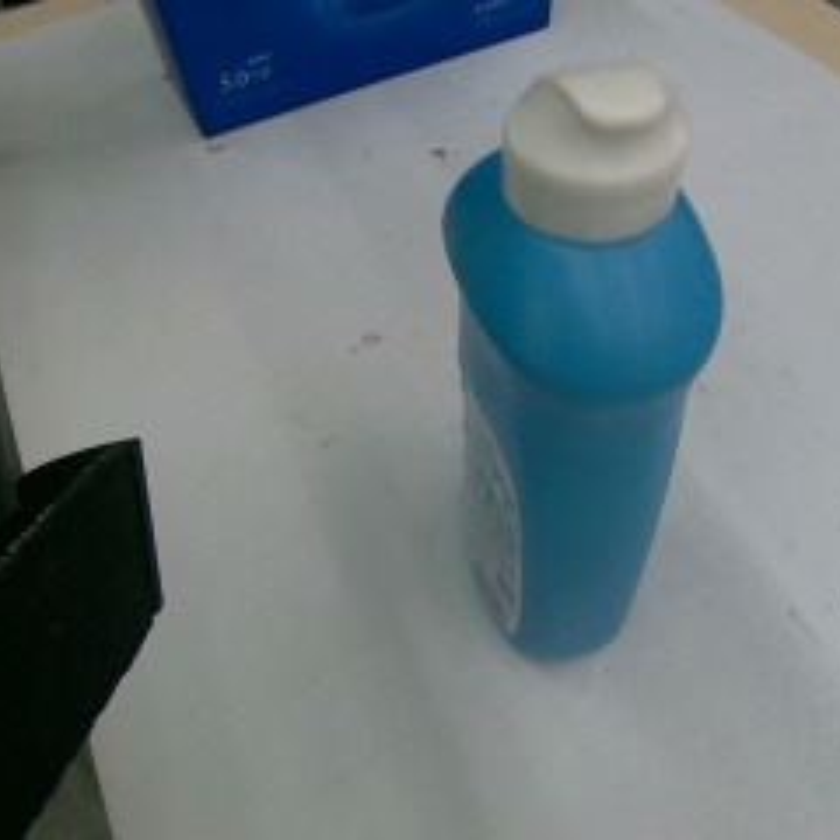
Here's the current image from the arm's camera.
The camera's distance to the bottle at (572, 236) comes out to 136 mm.
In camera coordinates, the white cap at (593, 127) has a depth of 122 mm.
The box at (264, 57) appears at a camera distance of 442 mm.
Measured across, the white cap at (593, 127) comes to 30 mm.
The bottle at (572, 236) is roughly 53 mm across.
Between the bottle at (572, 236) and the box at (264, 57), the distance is 374 mm.
